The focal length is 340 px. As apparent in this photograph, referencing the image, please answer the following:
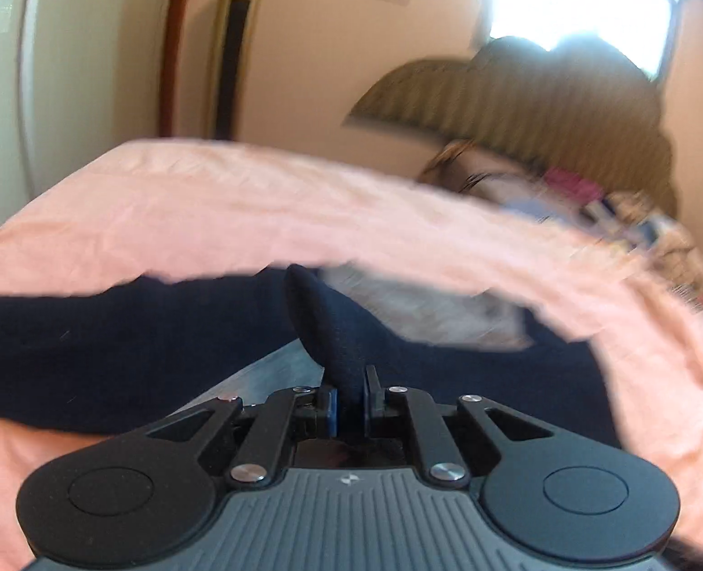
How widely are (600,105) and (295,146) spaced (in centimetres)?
136.2

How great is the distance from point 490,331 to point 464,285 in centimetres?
6.7

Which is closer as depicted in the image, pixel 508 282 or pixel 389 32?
pixel 508 282

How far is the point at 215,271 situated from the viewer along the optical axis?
269 mm

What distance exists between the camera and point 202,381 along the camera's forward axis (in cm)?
18.2

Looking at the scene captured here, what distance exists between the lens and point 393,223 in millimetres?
411

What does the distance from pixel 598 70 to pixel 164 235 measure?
1666 millimetres

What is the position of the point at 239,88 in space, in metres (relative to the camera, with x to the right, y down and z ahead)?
(-0.361, -0.642, 0.929)

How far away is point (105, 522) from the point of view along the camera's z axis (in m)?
0.035

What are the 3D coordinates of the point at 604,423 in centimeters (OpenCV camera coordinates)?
(22.2, 11.9, 21.7)

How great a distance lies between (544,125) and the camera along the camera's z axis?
1.136 m

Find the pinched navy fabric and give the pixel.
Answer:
(326,334)

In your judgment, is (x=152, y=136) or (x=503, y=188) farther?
(x=152, y=136)

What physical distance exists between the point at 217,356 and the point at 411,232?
28.1 centimetres

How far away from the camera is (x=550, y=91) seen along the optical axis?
1044 millimetres

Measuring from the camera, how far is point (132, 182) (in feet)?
1.148

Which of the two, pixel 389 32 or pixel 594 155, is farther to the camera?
pixel 594 155

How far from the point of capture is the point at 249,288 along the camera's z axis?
0.257 meters
